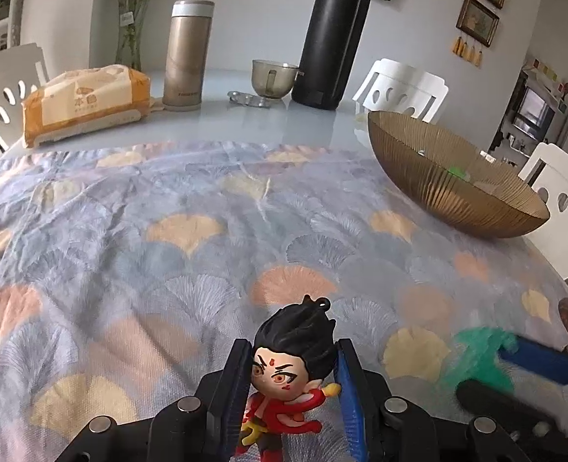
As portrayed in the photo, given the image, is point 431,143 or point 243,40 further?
point 243,40

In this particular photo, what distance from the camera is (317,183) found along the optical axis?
12.29 inches

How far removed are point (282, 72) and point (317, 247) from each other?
19.83 inches

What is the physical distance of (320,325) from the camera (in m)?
0.109

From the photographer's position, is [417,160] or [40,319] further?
[417,160]

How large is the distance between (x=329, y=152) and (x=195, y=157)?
7.01 inches

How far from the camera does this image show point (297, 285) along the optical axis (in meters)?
0.192

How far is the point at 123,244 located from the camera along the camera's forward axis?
0.189m

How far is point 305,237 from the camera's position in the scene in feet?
0.768

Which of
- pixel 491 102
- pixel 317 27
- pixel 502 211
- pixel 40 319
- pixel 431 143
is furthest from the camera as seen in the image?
pixel 491 102

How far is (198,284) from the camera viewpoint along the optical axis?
0.577 feet

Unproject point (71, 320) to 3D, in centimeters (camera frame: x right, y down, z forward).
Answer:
(-12.0, 4.5, 13.3)

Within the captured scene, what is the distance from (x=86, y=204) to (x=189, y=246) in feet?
0.357

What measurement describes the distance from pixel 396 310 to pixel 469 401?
0.303 ft

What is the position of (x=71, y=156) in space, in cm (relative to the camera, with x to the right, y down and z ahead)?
(-24.4, -9.4, 27.9)

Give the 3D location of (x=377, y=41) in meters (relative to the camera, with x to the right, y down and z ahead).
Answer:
(0.349, -0.747, 0.965)

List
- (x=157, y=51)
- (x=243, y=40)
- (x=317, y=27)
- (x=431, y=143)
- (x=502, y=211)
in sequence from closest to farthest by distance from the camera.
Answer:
(x=502, y=211), (x=431, y=143), (x=317, y=27), (x=157, y=51), (x=243, y=40)

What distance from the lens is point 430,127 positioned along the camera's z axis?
427 mm

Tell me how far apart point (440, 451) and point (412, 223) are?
0.262m

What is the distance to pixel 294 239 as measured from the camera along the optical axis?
22.9 centimetres

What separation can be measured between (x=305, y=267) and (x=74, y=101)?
0.376 meters

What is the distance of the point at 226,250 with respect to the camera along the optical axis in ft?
0.672

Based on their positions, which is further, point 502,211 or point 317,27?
point 317,27
